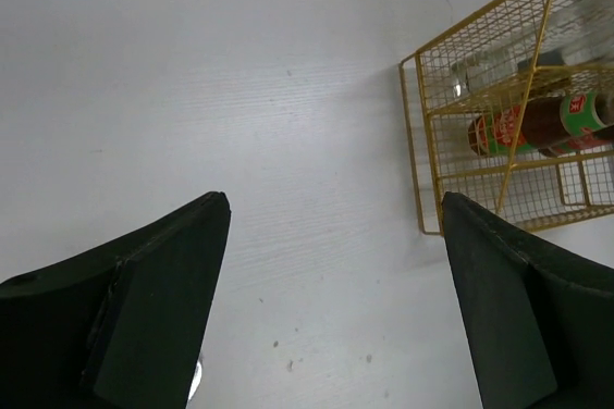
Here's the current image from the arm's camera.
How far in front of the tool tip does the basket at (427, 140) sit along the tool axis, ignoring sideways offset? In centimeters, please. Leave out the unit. 23.9
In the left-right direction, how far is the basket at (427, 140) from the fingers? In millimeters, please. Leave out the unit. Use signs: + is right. +94
